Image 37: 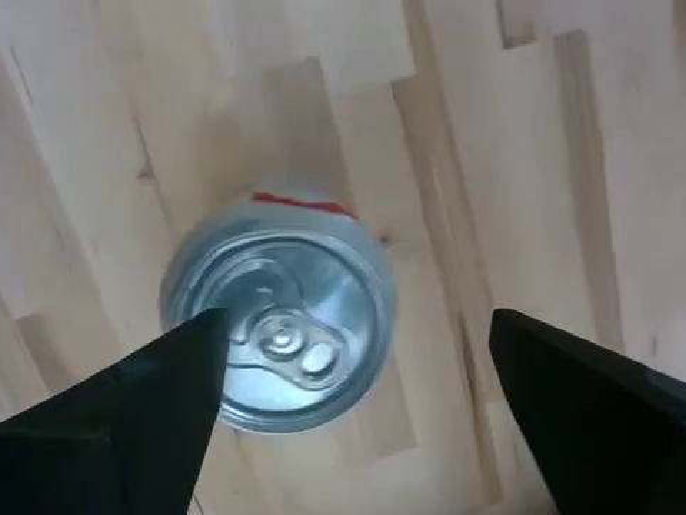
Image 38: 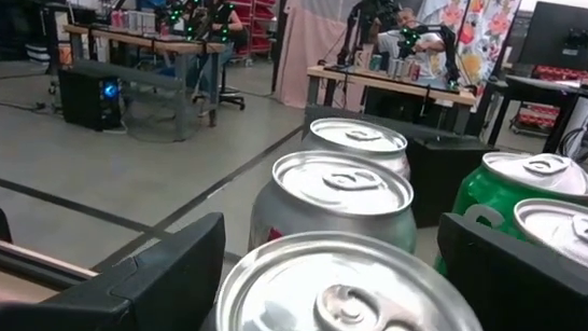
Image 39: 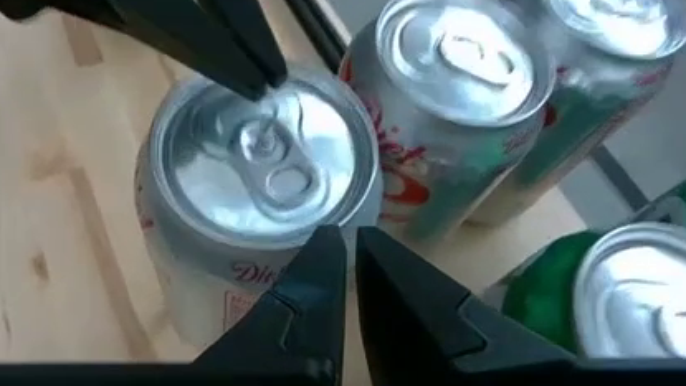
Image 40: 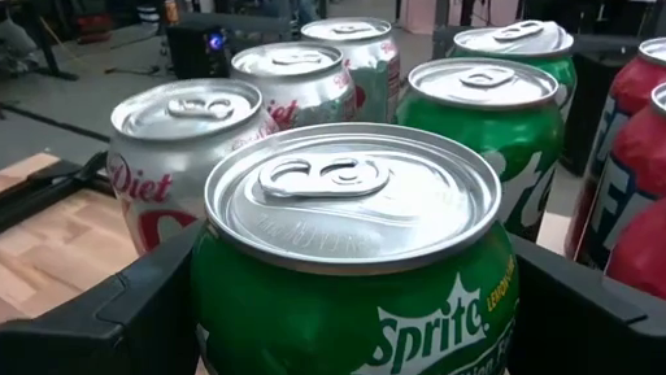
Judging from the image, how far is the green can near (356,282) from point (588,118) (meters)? 2.261
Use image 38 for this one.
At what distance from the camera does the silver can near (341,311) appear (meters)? 0.069
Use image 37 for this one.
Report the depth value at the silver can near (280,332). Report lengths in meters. 0.111
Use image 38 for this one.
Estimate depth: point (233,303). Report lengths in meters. 0.071
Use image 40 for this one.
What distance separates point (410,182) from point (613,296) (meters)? 0.037
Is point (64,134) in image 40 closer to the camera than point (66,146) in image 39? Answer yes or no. no
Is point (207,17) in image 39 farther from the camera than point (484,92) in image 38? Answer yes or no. no
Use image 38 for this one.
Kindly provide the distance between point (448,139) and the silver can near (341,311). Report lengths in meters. 2.434
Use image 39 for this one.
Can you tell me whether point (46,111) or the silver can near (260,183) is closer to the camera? silver can near (260,183)
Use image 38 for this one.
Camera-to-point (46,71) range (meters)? 4.587
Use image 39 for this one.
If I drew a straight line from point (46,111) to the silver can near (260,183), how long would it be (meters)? 0.373
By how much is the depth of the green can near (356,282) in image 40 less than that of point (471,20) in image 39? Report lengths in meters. 0.098
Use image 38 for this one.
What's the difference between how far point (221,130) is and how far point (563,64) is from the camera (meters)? 1.114
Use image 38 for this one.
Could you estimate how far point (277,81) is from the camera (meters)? 5.122
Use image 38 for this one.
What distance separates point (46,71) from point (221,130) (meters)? 2.787
